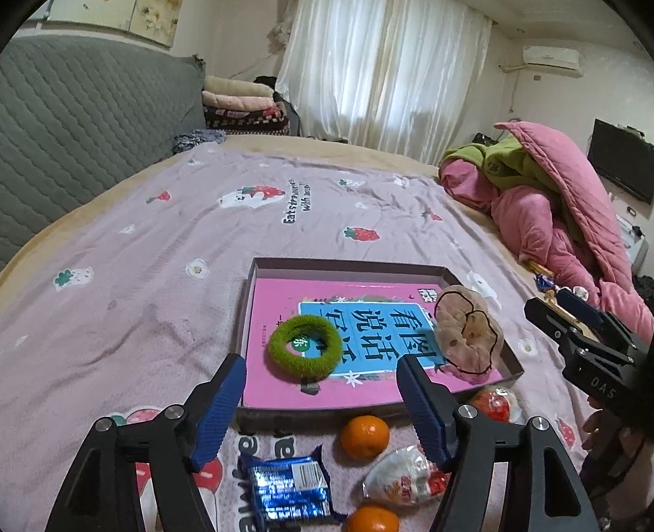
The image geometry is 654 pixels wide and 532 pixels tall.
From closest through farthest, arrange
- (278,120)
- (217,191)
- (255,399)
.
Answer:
(255,399) < (217,191) < (278,120)

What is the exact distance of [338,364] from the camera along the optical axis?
0.256 meters

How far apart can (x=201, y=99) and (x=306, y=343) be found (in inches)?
71.71

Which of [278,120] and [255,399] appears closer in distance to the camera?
[255,399]

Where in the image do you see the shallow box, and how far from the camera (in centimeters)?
[512,359], 24.6 centimeters

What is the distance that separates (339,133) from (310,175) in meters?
2.089

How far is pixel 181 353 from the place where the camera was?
23.8cm

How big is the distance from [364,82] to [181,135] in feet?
6.593

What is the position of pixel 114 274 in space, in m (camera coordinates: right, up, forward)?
(-0.307, -0.005, 0.298)

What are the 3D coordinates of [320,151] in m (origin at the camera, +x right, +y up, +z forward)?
(-0.030, 0.559, 1.225)

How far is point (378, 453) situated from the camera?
168mm

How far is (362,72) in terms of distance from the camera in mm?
2190

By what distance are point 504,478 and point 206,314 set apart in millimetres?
372

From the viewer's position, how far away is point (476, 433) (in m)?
0.058

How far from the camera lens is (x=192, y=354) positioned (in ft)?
0.787

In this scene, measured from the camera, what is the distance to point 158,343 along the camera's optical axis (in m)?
0.238

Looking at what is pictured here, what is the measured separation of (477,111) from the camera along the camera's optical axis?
7.994 feet

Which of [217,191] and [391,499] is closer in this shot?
[391,499]
